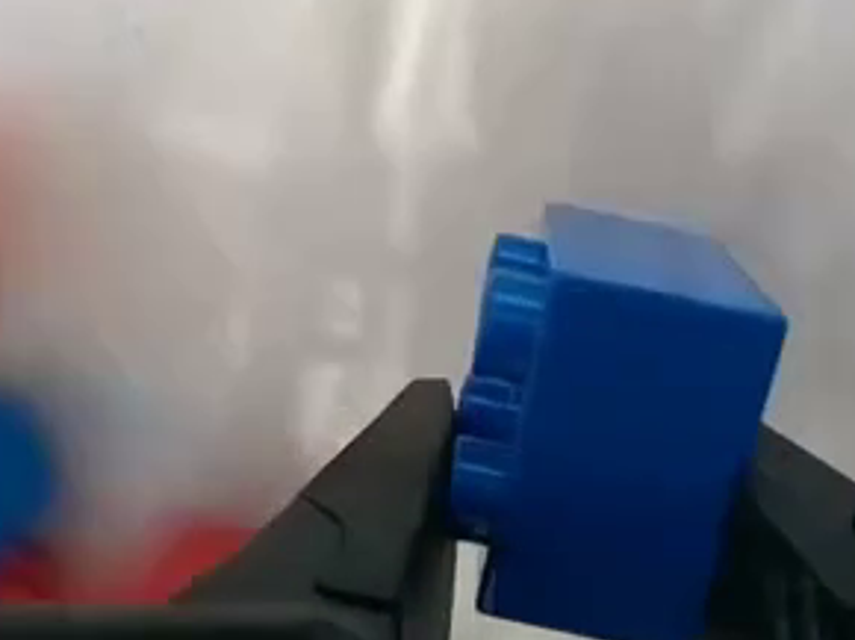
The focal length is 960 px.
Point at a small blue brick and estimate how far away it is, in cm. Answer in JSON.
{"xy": [620, 435], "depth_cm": 7.8}
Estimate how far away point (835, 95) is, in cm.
12.8
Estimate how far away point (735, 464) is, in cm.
7.8
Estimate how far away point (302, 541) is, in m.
0.07
